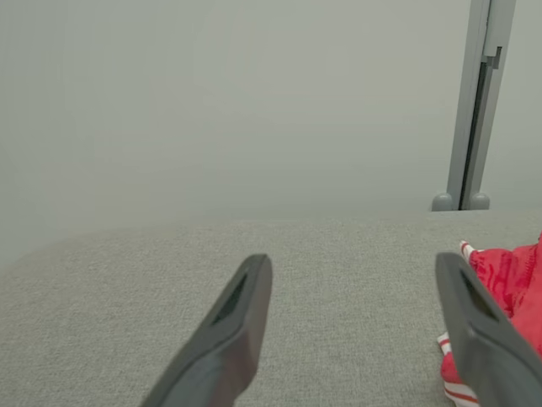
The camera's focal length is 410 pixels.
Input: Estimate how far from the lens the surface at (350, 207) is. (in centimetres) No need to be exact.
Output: 79 centimetres
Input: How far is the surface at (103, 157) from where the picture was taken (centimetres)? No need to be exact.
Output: 81 centimetres
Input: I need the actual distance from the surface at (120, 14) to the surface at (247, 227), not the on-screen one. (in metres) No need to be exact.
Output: 0.44 metres
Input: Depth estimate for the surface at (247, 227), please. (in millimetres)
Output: 457 millimetres
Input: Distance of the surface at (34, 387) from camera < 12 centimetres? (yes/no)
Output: No
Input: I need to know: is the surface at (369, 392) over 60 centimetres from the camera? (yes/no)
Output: No
